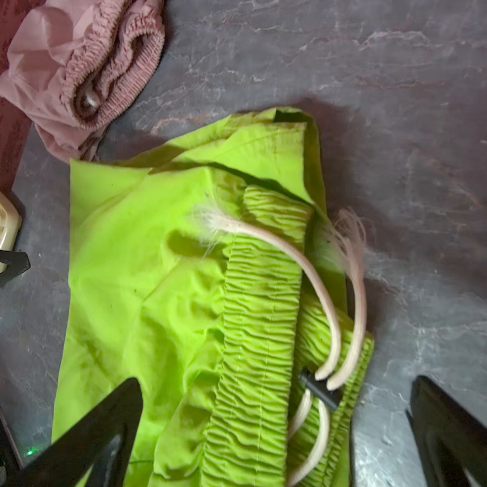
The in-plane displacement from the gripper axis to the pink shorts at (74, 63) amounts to 8.1 inches to the left and 4.4 inches up.
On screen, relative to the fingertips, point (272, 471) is lower.
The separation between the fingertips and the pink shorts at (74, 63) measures 14.5 inches.
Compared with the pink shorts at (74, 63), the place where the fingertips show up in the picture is lower.
